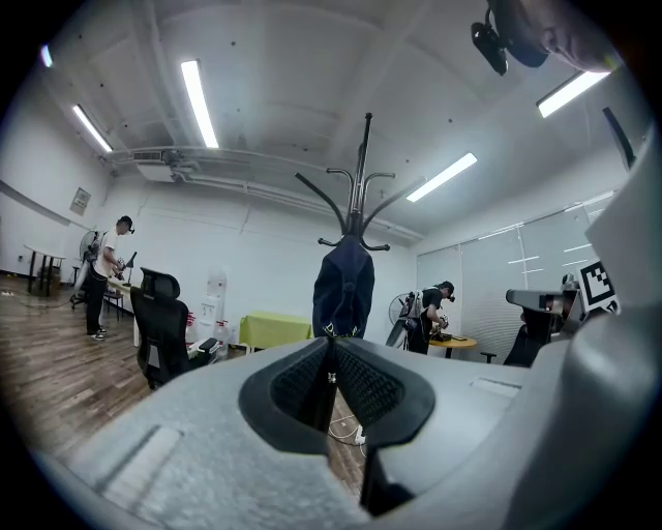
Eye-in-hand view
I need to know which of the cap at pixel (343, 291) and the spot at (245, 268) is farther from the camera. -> the spot at (245, 268)
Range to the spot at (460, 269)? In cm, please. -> 237 centimeters
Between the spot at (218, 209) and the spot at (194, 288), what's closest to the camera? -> the spot at (194, 288)
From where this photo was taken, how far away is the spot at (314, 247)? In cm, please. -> 306 centimeters
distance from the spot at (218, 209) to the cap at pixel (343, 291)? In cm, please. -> 338 centimeters
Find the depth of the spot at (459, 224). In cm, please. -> 254 centimeters
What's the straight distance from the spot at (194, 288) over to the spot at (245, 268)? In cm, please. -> 100 centimeters
